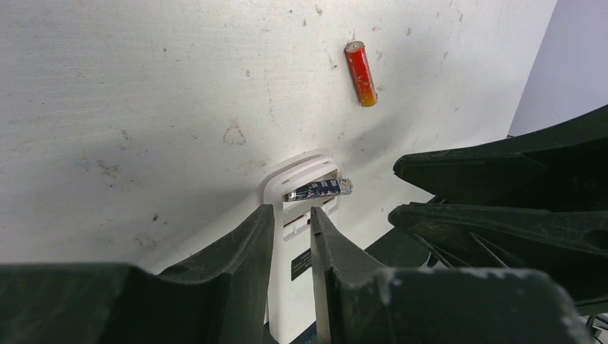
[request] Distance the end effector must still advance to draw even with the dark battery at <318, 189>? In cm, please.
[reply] 2.4 cm.
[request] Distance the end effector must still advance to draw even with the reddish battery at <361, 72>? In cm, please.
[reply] 8.1 cm.
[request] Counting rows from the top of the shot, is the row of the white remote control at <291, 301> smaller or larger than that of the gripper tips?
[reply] Larger.
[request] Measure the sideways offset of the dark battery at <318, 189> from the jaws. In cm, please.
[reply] 1.4 cm to the right.
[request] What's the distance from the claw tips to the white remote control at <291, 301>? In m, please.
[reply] 0.101 m.
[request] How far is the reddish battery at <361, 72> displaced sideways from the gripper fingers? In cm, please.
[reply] 3.9 cm to the right.
